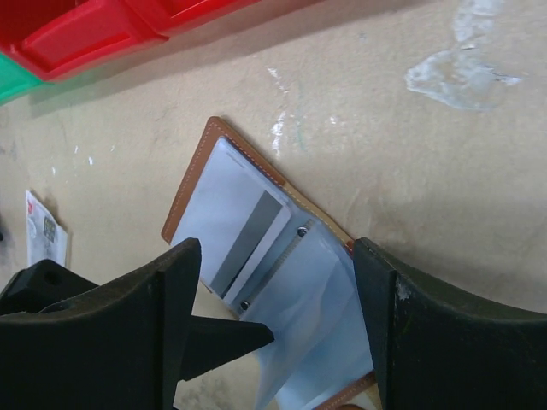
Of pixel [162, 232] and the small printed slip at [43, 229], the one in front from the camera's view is pixel [162, 232].
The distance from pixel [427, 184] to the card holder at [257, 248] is 9.4 cm.
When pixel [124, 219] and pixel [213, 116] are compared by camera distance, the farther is pixel [124, 219].
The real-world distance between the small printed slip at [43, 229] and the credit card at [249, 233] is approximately 28.5 cm.
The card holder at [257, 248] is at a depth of 18.7 cm.
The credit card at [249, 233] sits 18.7 cm from the camera.
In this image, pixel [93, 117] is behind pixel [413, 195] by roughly 11.6 cm.
